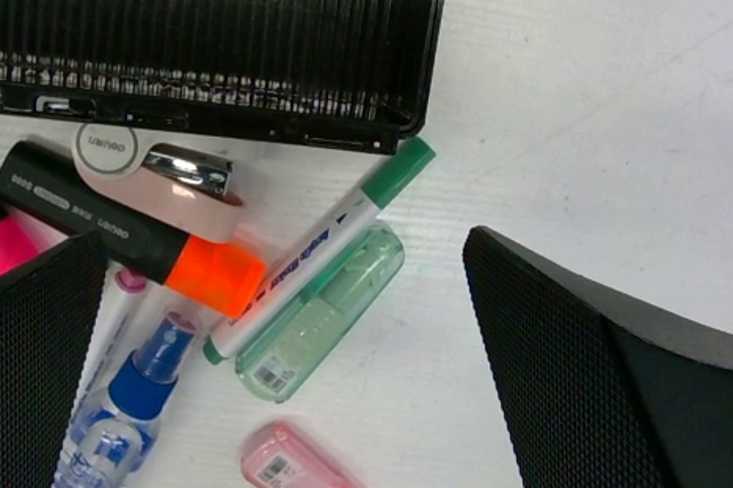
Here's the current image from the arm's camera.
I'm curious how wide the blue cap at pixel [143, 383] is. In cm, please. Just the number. 1.9
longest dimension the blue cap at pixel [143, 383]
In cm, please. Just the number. 4.0
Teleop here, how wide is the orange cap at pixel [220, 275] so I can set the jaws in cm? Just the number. 3.1
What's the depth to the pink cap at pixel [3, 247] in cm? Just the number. 22.7
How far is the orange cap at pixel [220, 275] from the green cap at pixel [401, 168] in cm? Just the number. 8.0
